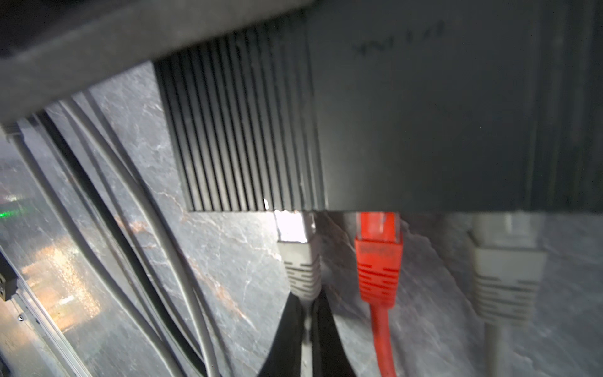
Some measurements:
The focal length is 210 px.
> how far the surface at column 287, row 255 from the surface at column 135, row 334
(Unit: inches)
7.8 inches
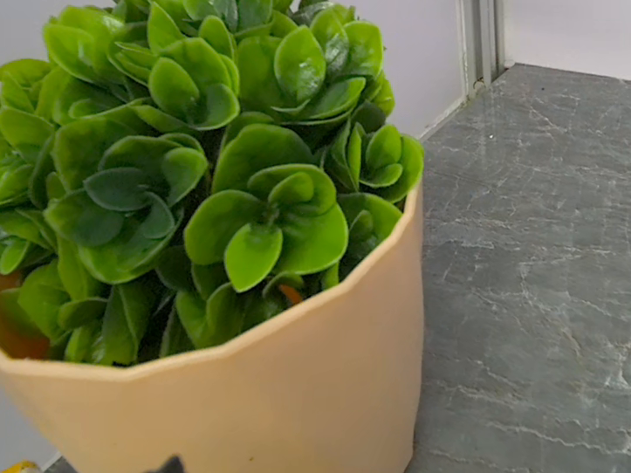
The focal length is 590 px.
> how far the surface at column 419, row 99 from the surface at column 445, row 414
(Unit: inches)
12.9 inches
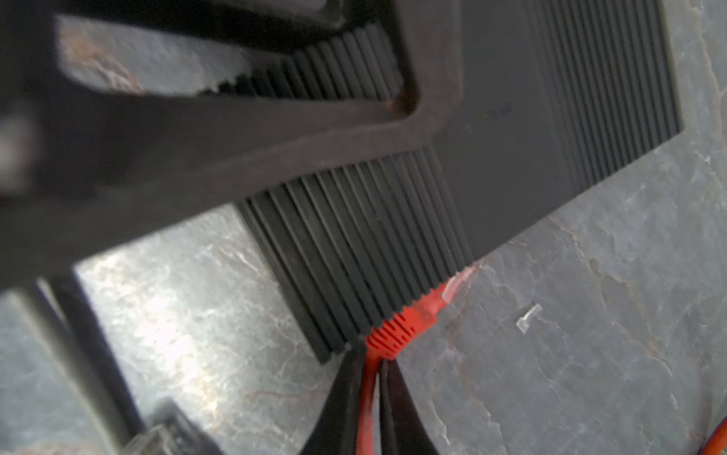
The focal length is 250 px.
> how far the surface at column 437, row 192 from the surface at column 430, row 383
(Unit: inches)
3.2 inches
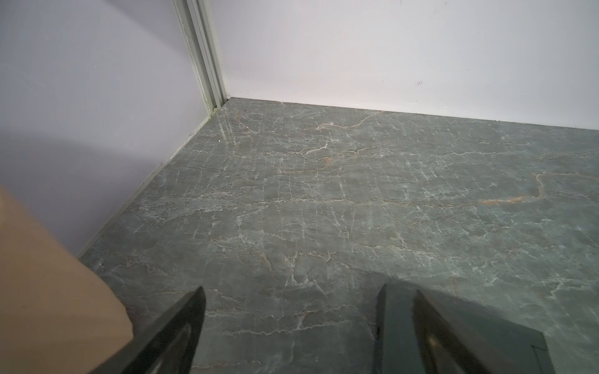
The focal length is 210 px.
> how far the surface at column 430, row 350 from the surface at column 380, row 30
(Unit: inches)
15.6 inches
